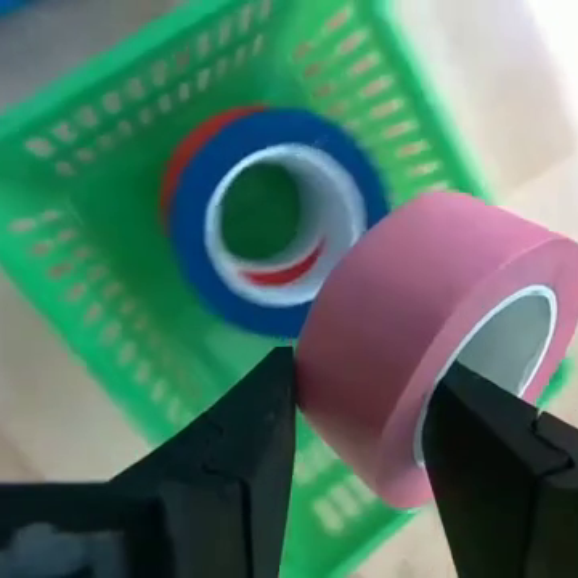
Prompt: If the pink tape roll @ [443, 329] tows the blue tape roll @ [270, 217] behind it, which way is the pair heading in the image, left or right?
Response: right

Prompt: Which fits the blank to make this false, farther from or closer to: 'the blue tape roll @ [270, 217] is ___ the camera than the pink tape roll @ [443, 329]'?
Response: closer to

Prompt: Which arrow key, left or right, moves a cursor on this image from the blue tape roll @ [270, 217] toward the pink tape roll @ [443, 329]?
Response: right

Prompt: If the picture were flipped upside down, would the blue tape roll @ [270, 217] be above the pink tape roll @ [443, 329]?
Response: no

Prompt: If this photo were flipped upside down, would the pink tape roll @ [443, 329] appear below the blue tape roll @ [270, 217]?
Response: no

